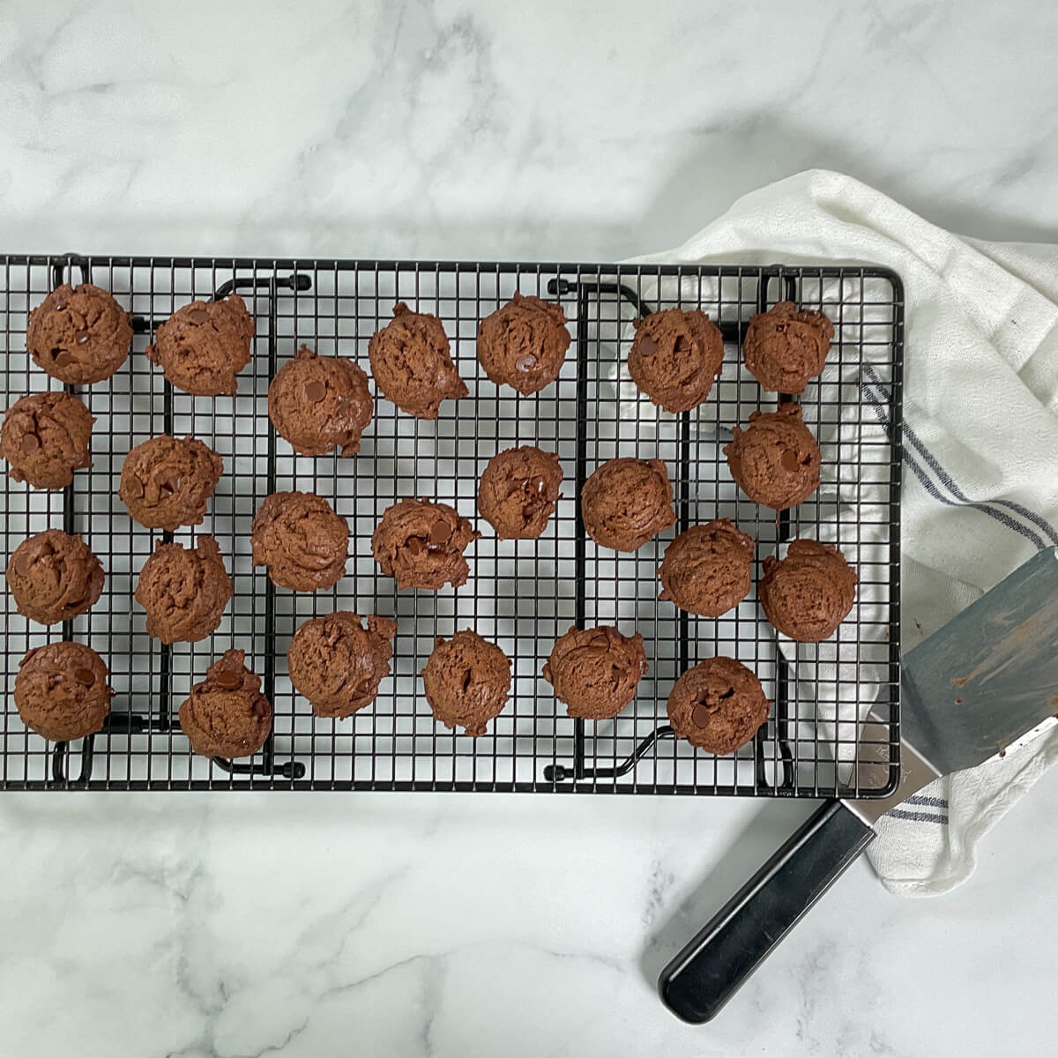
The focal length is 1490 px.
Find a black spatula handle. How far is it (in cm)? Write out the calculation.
Pixel: (762, 913)
Endpoints: (673, 1010), (853, 814)
Size in the image = √((853 - 673)² + (1010 - 814)²) = 266 px
True size ≈ 12.4 cm
Distance from the camera = focal length × true size / size in the image = 1490 × 12.4 / 266 = 69.5 cm
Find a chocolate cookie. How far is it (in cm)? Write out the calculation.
Pixel: (414, 363)
Endpoints: (393, 307), (435, 417)
Size in the image = √((435 - 393)² + (417 - 307)²) = 118 px
True size ≈ 5.2 cm
Distance from the camera = focal length × true size / size in the image = 1490 × 5.2 / 118 = 65.7 cm
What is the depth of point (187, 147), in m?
0.732
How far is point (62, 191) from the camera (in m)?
0.732
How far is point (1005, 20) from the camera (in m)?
0.735
